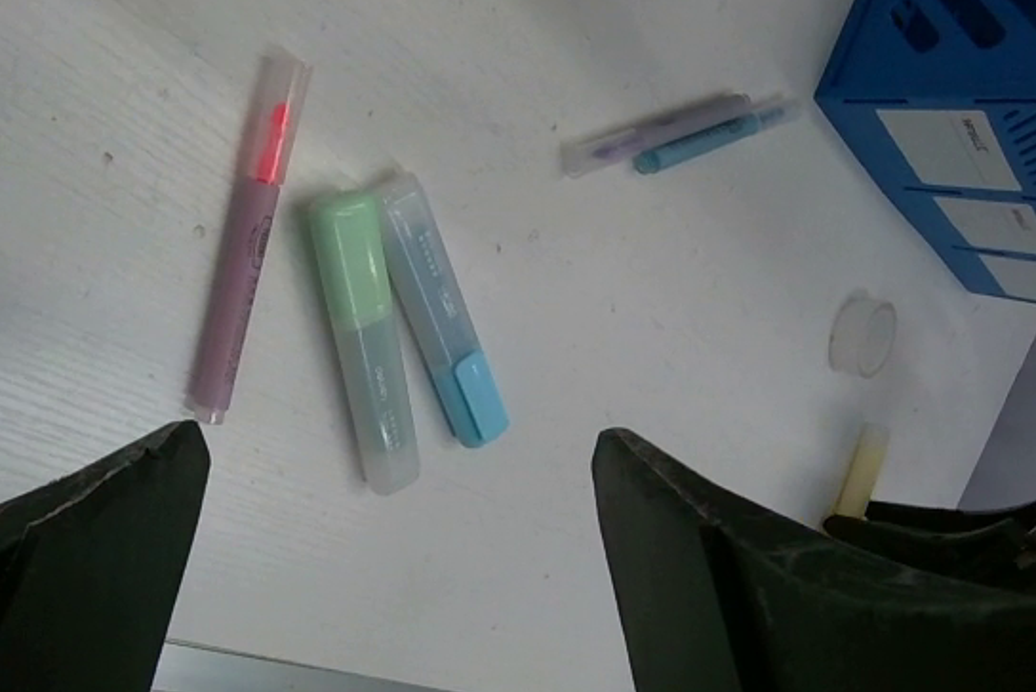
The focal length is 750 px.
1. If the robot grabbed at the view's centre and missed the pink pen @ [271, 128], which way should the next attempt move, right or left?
Left
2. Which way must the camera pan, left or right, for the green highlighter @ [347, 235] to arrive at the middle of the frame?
Left
